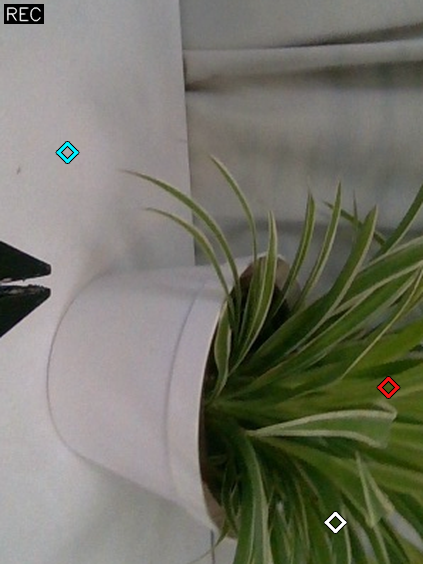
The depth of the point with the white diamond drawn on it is 26.8 centimetres.
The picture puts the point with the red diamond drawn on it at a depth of 28.2 centimetres.
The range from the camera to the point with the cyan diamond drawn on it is 39.3 centimetres.
